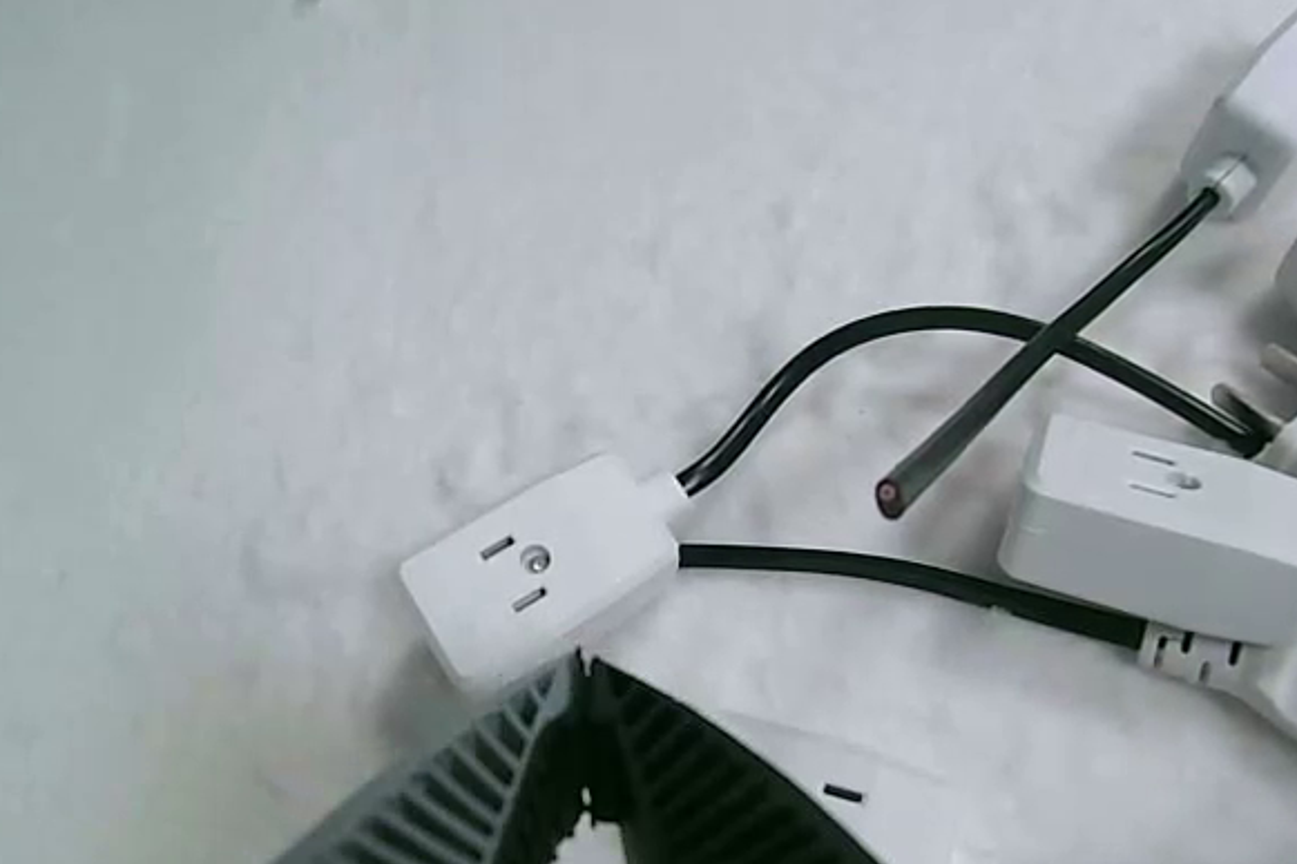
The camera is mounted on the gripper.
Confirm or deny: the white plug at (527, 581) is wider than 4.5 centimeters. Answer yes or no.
no

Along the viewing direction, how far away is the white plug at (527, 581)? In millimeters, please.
About 167 millimeters from the camera.

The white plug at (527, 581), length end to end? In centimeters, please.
I make the white plug at (527, 581) about 5.1 centimeters.

